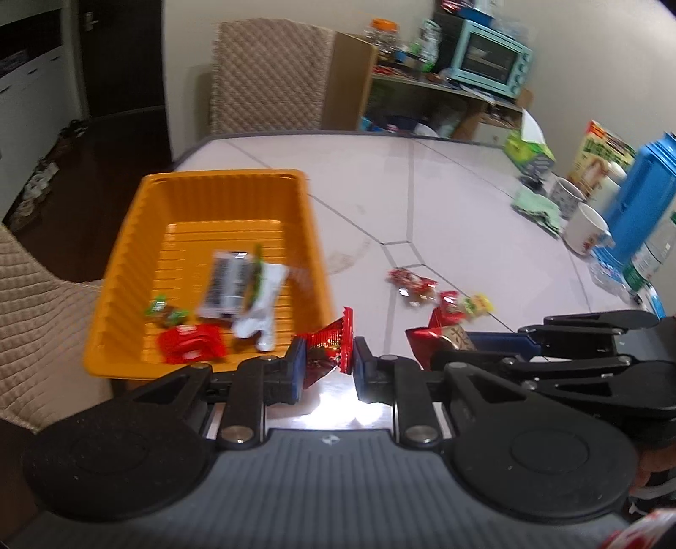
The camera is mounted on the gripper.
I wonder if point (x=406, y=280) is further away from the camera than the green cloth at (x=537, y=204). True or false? False.
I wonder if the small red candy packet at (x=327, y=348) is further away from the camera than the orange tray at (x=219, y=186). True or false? False.
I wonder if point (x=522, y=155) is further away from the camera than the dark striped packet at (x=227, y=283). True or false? True.
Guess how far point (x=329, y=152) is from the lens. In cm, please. 58.3 centimeters.
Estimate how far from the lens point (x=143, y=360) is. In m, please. 0.263 meters.
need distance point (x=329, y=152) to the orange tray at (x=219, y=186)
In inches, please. 10.8 inches.
